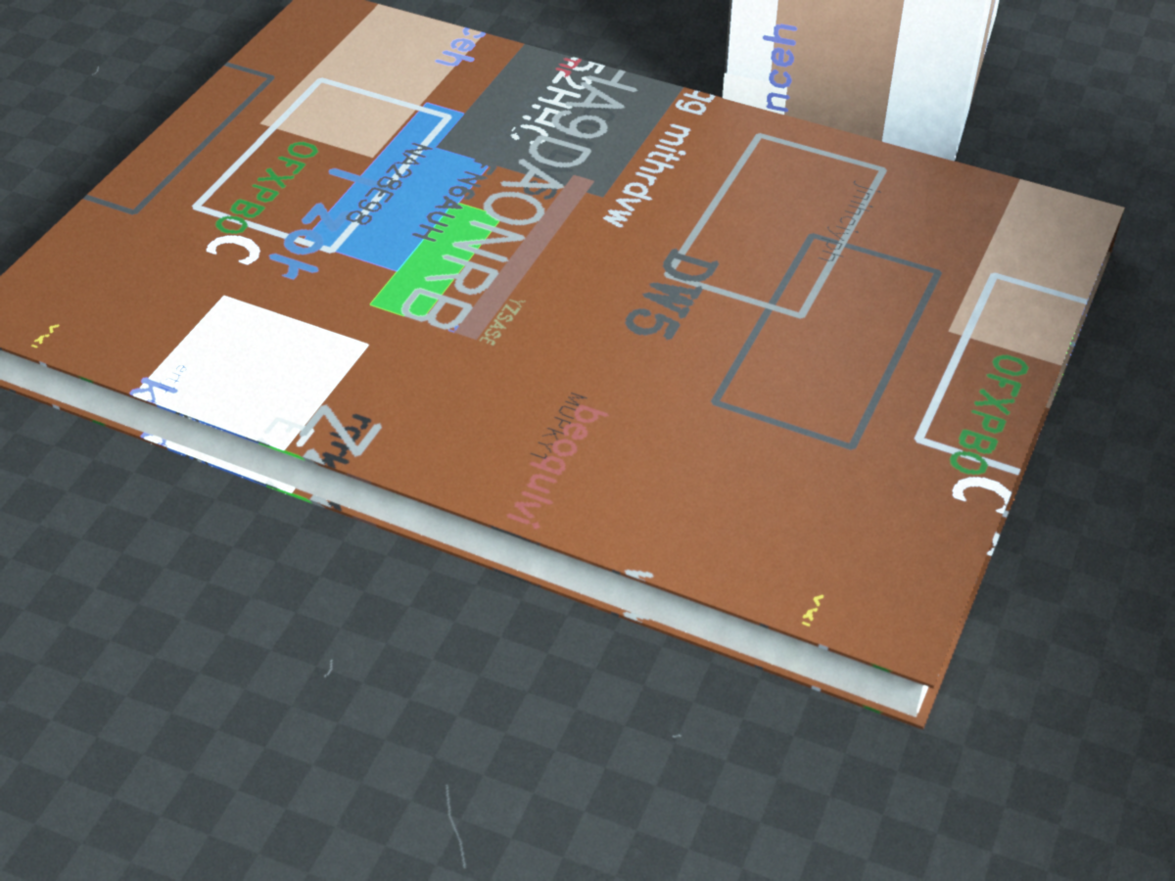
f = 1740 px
Q: Give the depth of point <566, 121> relative to the camera.
A: 43.5 cm
Q: From where the camera is, is point <502, 827> the more distant one compared to point <312, 43>?
A: no
Q: What's the range from the camera to point <597, 38>?
A: 48.6 cm
Q: Estimate how far from the lens point <301, 40> is.
A: 45.9 cm
